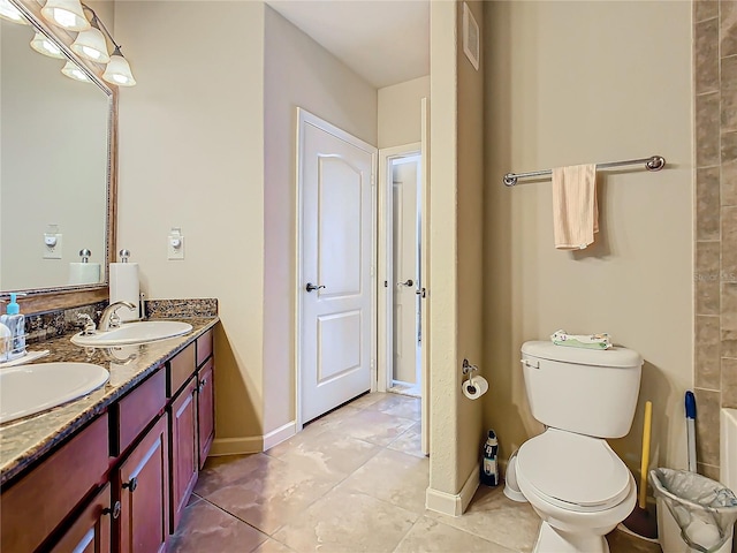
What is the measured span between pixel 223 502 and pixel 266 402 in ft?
1.96

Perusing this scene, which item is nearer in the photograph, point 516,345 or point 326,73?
point 516,345

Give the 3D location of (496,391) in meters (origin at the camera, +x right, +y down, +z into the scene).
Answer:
(0.67, 0.60, 2.02)

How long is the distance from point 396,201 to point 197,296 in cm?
193

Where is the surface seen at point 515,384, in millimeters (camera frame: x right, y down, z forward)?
(753, 552, 1978)

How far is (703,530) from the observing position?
50.0 inches

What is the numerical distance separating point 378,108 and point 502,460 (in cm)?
281

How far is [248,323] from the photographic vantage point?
88.4 inches

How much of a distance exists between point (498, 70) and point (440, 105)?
1.96 ft

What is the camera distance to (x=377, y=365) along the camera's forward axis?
3342mm

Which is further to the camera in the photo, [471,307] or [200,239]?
[200,239]

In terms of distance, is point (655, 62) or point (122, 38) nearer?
point (655, 62)

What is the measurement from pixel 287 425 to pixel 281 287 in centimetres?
87

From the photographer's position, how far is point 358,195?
3.07 m

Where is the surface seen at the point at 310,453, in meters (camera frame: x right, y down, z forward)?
(-0.34, 1.03, 2.24)

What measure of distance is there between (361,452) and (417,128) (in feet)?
7.99

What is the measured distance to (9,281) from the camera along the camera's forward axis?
1412 mm

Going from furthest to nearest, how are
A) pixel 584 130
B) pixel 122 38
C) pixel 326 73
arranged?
pixel 326 73
pixel 122 38
pixel 584 130

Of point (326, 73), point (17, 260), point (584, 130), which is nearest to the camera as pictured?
point (17, 260)

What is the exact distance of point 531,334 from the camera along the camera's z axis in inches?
76.3

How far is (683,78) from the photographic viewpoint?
1643 millimetres

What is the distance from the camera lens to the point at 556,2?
1886 mm

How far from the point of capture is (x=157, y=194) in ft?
7.14
